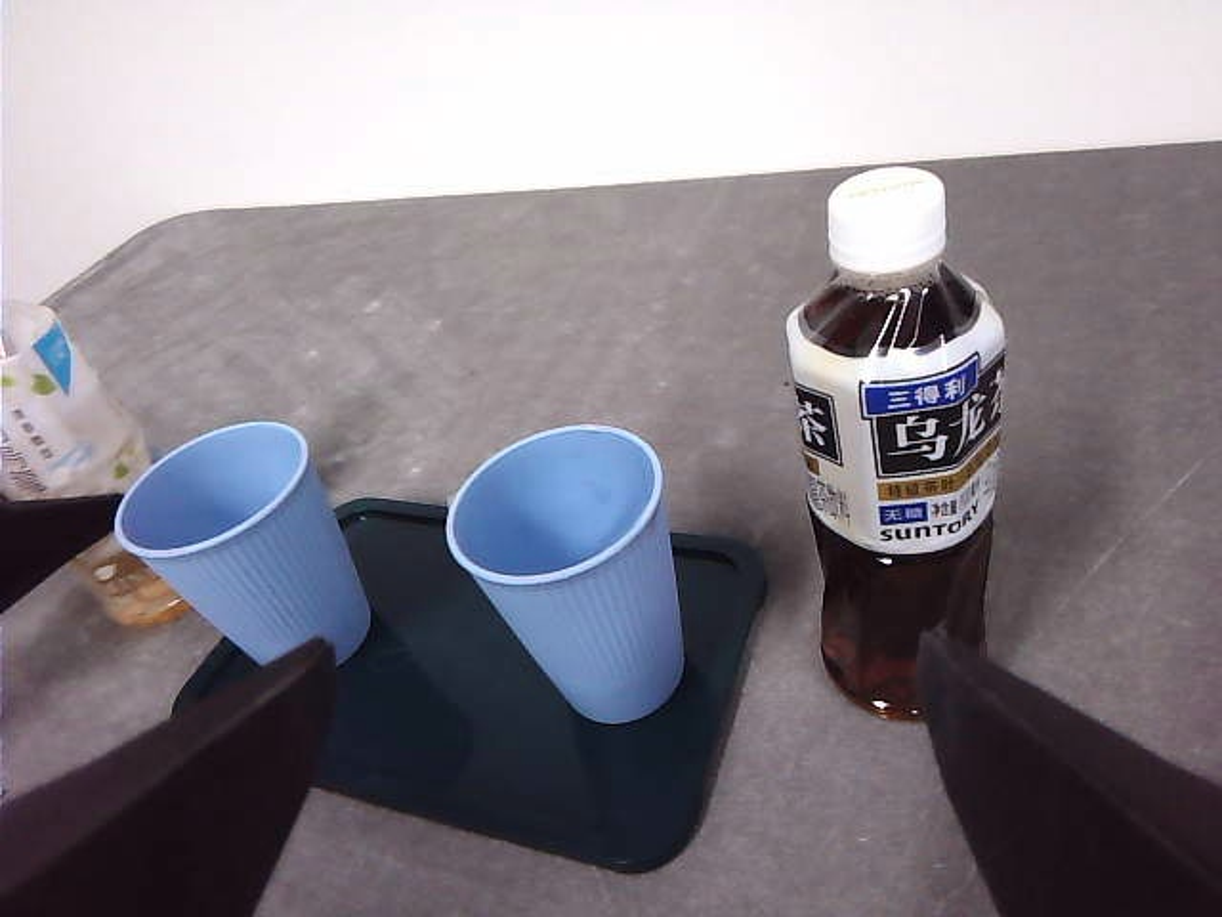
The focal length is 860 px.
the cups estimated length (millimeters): 122
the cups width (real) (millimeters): 77
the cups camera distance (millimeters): 345
